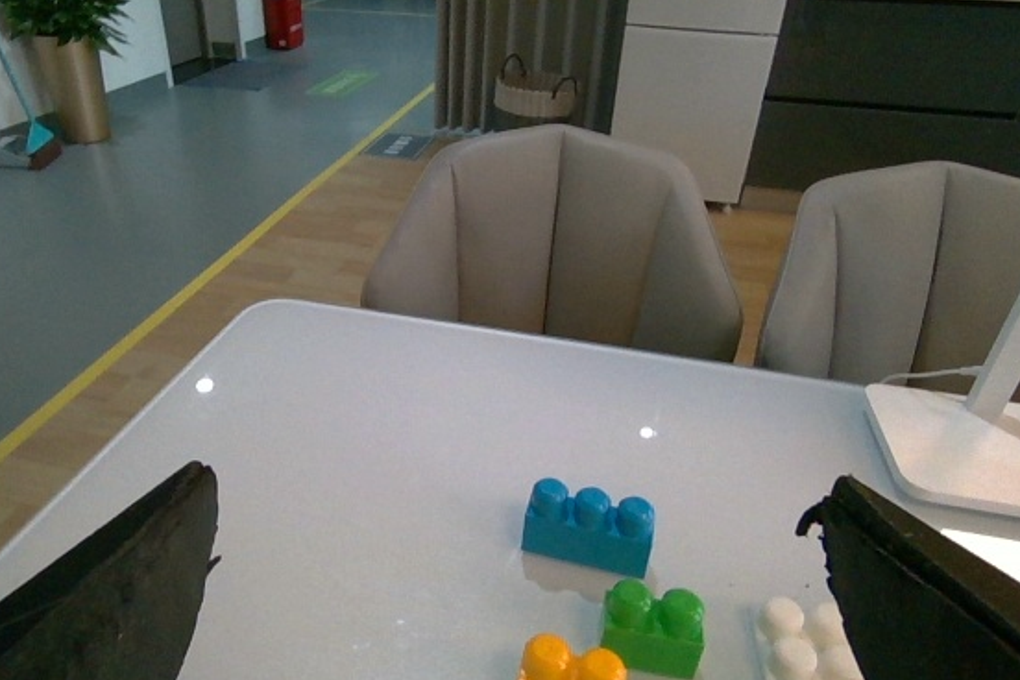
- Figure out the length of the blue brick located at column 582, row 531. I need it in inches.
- 3.7 inches
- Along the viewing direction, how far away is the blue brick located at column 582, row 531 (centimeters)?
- 54.5 centimeters
